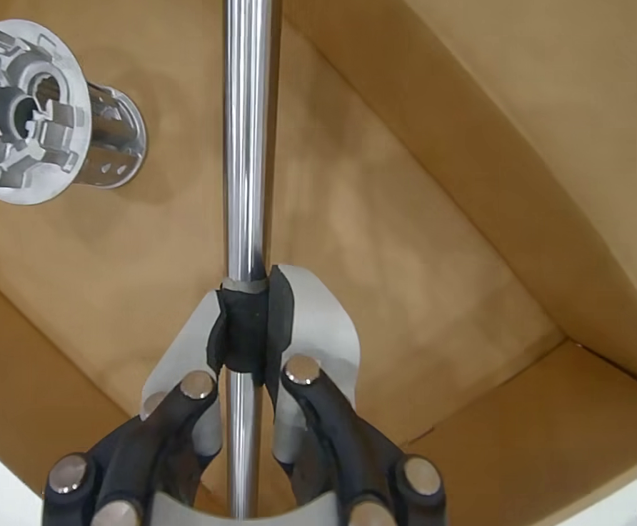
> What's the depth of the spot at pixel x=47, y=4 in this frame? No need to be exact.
roughly 14 cm
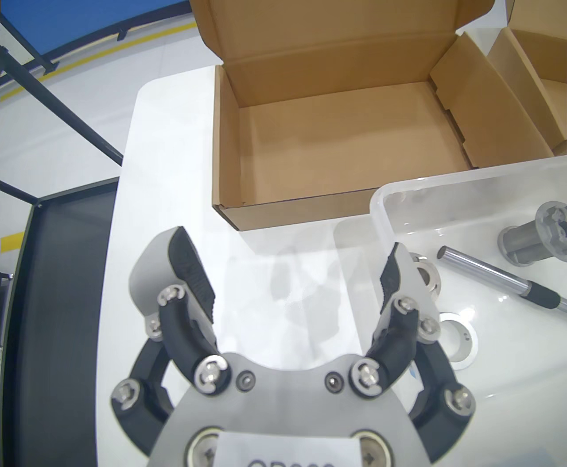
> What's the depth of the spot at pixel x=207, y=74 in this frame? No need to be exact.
roughly 36 cm
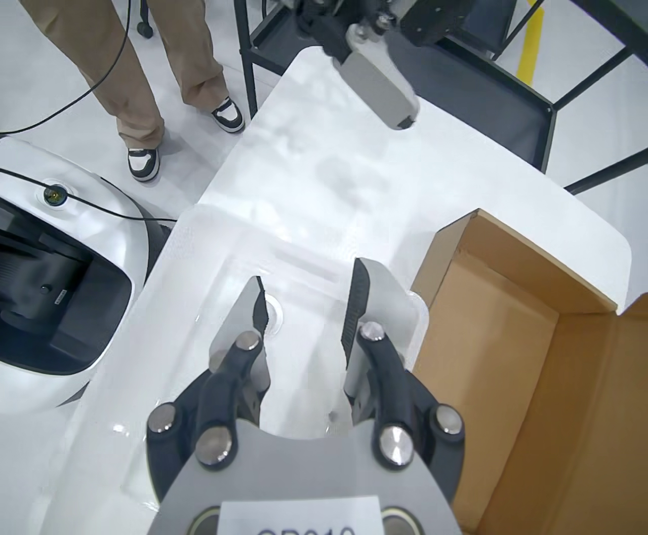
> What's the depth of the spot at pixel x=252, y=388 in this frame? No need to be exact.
roughly 8 cm
